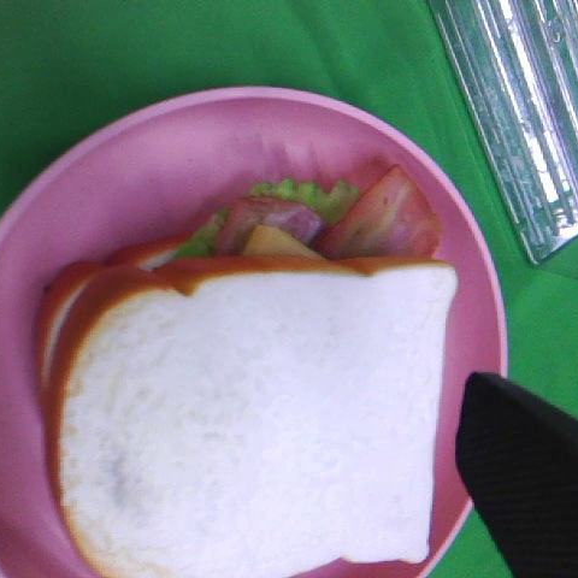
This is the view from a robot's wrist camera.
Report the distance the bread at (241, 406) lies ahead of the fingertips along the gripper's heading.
Approximately 0.049 metres
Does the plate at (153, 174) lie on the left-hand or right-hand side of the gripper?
Left
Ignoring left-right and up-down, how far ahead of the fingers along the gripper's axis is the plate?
Approximately 0.103 metres
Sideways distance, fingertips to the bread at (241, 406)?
0.007 metres right
